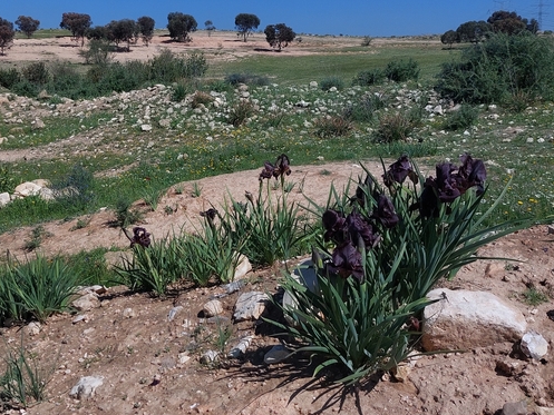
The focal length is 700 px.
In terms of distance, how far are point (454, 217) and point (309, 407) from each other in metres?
1.03

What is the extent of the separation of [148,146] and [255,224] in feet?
33.3

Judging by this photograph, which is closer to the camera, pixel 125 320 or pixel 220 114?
pixel 125 320

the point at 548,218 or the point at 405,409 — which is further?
the point at 548,218

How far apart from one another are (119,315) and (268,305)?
1108 millimetres

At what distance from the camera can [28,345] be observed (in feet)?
13.5

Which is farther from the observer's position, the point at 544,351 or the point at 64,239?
the point at 64,239

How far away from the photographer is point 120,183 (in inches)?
457

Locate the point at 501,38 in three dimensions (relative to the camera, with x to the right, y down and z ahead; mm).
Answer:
(5256, -4006, 16985)

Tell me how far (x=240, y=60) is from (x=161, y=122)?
3295cm

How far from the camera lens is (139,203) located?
9.37m

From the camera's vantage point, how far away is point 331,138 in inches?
544

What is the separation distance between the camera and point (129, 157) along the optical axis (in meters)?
13.6

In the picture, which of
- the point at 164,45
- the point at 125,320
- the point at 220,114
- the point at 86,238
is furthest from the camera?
the point at 164,45

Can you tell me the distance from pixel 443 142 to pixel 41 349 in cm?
975

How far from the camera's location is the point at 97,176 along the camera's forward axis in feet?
41.3

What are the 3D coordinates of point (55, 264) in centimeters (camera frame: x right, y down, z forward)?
(-151, 39, 464)

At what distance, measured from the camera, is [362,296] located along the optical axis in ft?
9.21

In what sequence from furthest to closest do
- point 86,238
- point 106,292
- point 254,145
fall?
point 254,145 > point 86,238 > point 106,292

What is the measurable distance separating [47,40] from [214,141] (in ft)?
193

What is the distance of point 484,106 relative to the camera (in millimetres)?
15129

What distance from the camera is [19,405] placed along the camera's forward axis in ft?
11.0

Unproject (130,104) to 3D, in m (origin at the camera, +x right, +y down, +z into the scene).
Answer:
(-3.71, -2.63, 17.41)
